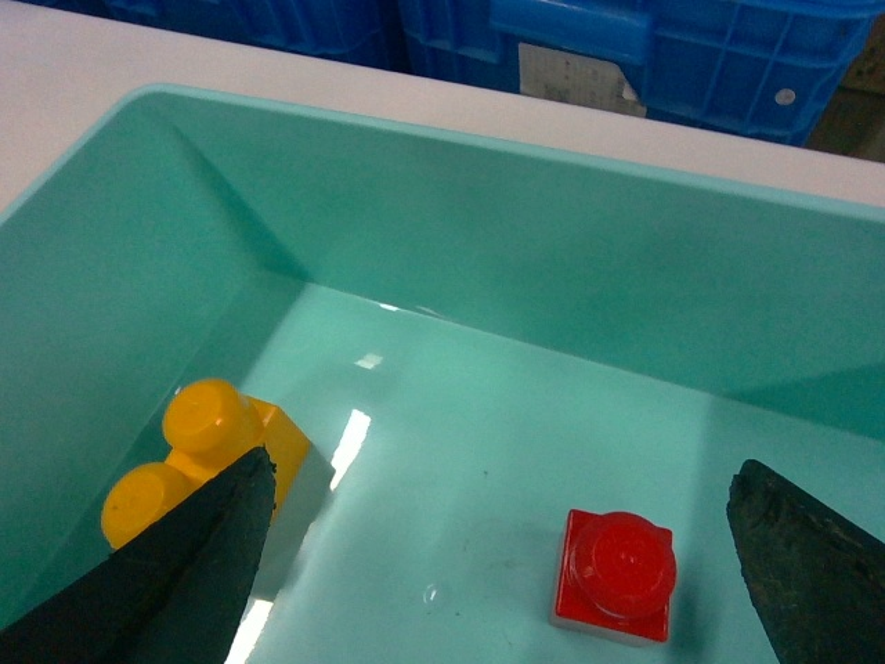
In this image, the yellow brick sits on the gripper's left.
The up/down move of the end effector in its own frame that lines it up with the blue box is 1.5 cm up.
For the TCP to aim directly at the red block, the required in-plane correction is 3.5 cm to the right and 5.4 cm down.
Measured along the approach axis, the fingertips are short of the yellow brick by 6.1 cm.
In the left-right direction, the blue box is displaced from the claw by 0.8 cm to the left.
